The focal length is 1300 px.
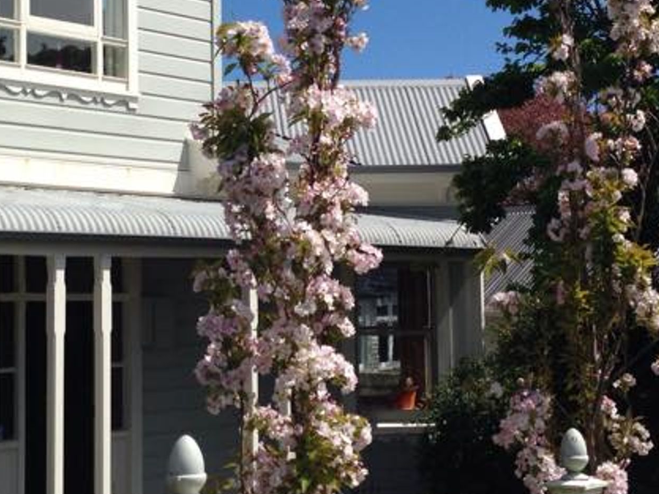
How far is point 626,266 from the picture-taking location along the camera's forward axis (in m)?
6.91

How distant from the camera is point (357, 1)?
5.54 m

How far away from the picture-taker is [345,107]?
17.8 ft

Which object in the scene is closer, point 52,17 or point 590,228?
point 590,228

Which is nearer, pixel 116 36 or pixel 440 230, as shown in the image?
pixel 116 36

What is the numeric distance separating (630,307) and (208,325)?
272 cm

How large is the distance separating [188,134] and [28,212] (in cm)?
363

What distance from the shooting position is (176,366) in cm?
1325

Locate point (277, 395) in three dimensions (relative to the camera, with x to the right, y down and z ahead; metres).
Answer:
(-0.21, 0.60, 5.31)

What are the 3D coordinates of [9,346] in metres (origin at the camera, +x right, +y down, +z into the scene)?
(-2.90, 0.91, 11.69)

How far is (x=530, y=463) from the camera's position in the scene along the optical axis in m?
7.10

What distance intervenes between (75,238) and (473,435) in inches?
215

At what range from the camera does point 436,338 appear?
620 inches

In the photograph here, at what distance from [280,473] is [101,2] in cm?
745

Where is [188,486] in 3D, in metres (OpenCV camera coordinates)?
(-0.42, 0.71, 3.86)

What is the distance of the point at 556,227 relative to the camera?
723 cm

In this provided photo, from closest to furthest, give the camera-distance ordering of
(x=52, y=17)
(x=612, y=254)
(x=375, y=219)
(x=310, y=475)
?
(x=310, y=475), (x=612, y=254), (x=52, y=17), (x=375, y=219)

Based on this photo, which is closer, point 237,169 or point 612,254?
point 237,169

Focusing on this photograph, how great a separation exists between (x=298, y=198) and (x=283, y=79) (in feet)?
1.71

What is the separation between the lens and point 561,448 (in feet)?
19.4

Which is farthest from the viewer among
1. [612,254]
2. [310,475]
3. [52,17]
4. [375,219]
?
[375,219]

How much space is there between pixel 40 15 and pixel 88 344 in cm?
320

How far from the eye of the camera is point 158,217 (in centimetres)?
1060
